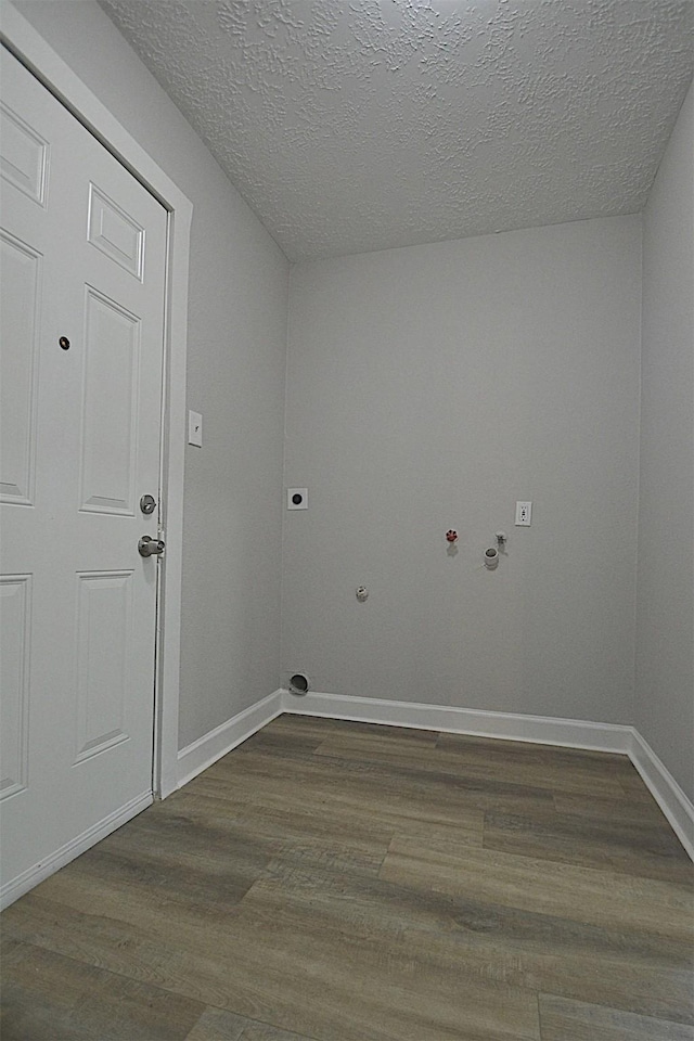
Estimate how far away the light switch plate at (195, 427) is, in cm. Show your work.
Opposite edges: (195, 411), (195, 447)
Actual size: about 13.6 cm
Size in the image = 447 - 411 = 36 px
Focal length: about 590 px
Distance = focal length * actual size / size in the image = 590 * 13.6 / 36 = 222.9 cm
